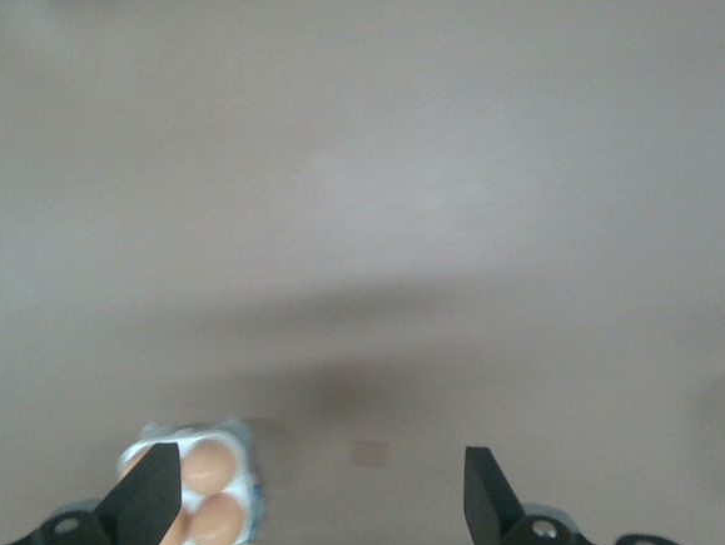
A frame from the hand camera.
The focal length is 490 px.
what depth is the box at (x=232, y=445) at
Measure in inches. Somewhere near 15.6 in.
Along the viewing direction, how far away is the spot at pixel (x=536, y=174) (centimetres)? Roughly 39.3 cm from the viewpoint.
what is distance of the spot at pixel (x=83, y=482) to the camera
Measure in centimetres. About 42.8 cm.
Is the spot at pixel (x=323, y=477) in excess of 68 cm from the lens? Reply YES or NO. NO.
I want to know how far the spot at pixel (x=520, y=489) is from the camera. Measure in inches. Close to 16.0 in.
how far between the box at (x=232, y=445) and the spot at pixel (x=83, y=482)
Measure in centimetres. ~15.6 cm
